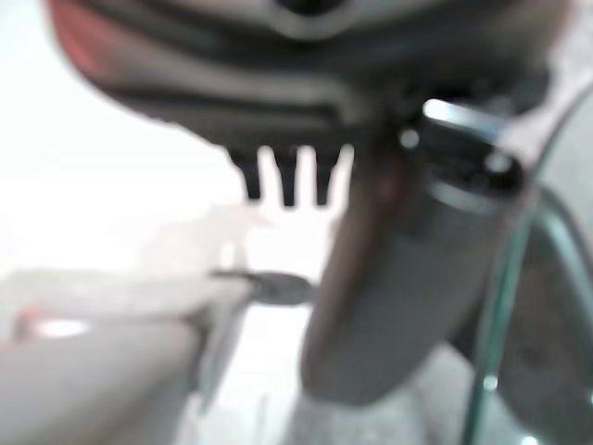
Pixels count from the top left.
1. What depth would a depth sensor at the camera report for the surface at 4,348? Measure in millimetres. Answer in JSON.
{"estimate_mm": 80}
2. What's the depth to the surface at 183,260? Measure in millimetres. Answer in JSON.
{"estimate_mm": 486}
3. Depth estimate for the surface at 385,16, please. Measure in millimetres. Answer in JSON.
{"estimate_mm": 38}
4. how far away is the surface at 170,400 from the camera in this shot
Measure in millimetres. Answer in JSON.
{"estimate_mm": 118}
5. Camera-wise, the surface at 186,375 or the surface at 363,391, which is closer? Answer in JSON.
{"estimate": "surface at 363,391"}
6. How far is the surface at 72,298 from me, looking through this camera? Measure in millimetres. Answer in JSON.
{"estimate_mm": 126}
